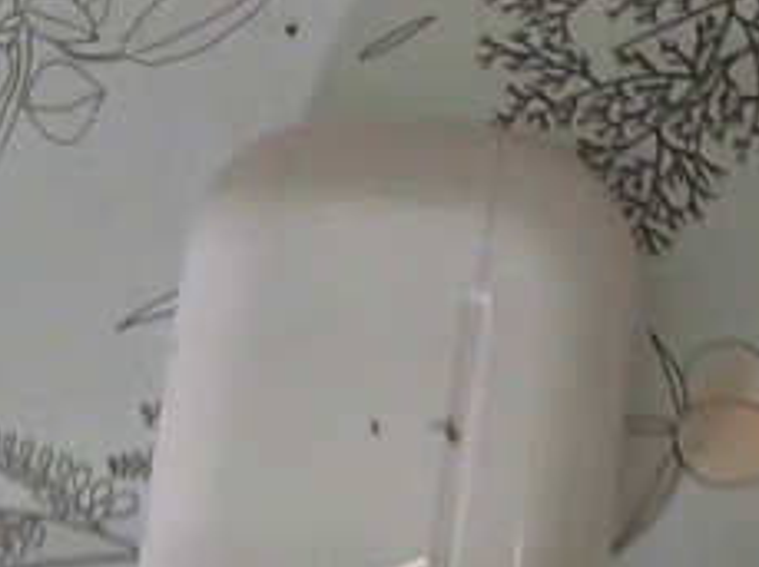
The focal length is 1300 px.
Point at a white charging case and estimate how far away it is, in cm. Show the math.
Location: (389, 439)
Edges: (162, 400), (621, 470)
Size in pixels = √((621 − 162)² + (470 − 400)²) = 464 px
Actual size ≈ 4.4 cm
Depth = focal length × actual size ÷ size in pixels = 1300 × 4.4 ÷ 464 = 12.3 cm
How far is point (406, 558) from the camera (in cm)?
11.6
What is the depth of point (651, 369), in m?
0.136
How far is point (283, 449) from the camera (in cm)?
11.9
